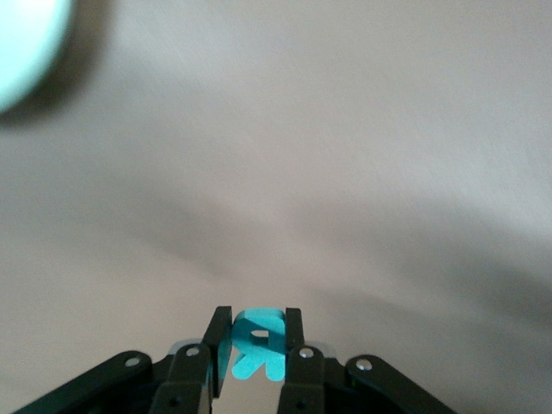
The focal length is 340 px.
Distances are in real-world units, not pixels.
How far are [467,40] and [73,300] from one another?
1.135ft

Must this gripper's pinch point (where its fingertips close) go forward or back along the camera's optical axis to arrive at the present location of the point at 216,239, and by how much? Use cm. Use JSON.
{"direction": "forward", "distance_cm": 8.7}

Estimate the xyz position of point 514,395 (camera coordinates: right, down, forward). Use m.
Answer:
(0.188, 0.147, 0.265)

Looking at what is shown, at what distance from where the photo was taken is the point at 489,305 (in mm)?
250

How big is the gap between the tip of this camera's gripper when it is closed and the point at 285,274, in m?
0.092

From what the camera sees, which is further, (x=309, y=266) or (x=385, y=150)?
(x=309, y=266)

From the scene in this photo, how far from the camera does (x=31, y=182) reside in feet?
0.824

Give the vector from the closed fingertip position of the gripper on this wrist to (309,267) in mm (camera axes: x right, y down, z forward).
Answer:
(33, -19, 87)

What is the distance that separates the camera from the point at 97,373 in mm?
107

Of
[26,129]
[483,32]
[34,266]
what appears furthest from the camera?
[34,266]

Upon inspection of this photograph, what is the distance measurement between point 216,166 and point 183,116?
42 millimetres

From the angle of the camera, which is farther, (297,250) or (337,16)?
(297,250)

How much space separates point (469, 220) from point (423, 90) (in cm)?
9.6

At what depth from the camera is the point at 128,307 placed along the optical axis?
269 mm

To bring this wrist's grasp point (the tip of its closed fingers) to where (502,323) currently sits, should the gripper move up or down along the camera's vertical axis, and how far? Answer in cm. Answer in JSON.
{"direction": "down", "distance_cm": 2.4}

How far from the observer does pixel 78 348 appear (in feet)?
0.920

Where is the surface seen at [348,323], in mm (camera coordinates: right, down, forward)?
(55, 88, 260)

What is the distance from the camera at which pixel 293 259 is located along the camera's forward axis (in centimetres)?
25.1

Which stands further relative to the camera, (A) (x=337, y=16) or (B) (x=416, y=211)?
(B) (x=416, y=211)

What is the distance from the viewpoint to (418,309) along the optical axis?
253 mm

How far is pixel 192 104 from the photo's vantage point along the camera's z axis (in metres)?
0.232

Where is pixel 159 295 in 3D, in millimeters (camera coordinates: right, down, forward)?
(-95, 67, 265)

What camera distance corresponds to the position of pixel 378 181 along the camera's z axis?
23.4 centimetres

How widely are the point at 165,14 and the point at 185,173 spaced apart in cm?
10.6

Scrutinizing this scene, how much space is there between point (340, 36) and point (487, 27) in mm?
92

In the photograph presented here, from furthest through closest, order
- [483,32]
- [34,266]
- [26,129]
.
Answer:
[34,266]
[26,129]
[483,32]

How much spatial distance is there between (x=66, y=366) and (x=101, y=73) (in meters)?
0.243
